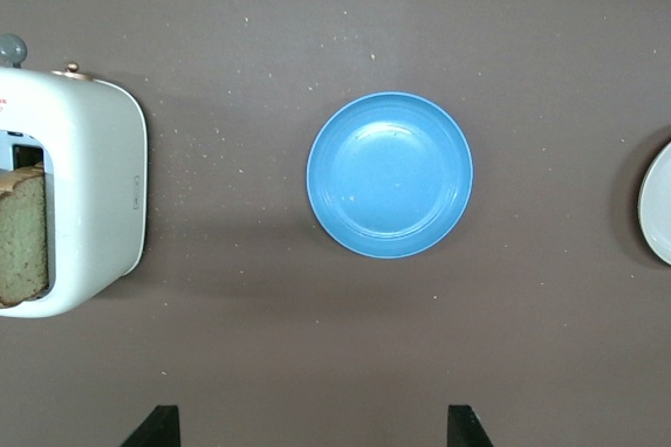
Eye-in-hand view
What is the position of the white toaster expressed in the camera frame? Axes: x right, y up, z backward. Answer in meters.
(-0.234, 0.104, -0.381)
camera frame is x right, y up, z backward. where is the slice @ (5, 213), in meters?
(-0.259, 0.022, -0.344)
